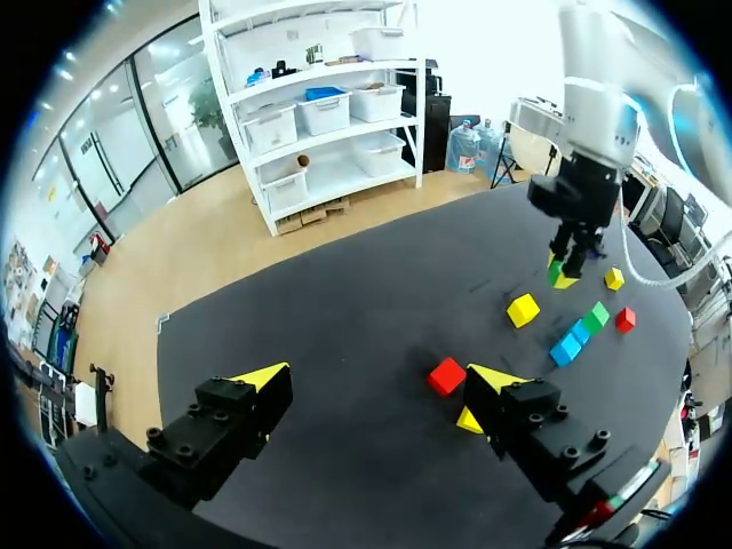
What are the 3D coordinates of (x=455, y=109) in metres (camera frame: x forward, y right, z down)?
(1.748, 0.733, -1.587)

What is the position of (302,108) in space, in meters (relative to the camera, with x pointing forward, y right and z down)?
(1.014, -0.403, -0.925)

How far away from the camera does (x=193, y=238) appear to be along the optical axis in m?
1.62

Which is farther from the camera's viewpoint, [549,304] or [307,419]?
[549,304]

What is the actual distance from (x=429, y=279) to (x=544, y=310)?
0.621 feet

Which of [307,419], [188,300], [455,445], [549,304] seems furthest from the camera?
[188,300]

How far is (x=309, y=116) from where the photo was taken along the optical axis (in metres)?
1.05

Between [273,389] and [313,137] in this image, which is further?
[313,137]

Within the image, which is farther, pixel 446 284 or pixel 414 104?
pixel 414 104

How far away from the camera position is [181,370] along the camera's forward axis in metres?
0.26

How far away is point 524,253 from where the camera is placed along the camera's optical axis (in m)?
0.37

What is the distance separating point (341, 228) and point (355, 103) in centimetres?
83.1

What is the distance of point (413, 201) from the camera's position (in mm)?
1655

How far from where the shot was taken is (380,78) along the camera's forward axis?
1355 millimetres

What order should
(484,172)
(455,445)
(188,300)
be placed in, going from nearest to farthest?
(455,445) → (188,300) → (484,172)

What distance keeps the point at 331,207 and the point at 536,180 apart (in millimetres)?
1524

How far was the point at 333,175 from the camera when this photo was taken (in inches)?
63.43

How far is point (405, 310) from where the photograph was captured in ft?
1.04

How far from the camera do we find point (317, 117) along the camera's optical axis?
1.07 metres

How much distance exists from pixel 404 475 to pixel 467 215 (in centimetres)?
43.0

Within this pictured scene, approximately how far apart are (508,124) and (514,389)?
5.910 feet

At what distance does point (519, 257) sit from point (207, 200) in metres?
2.70

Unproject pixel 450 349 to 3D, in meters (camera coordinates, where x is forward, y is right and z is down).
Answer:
(0.280, 0.090, 0.087)
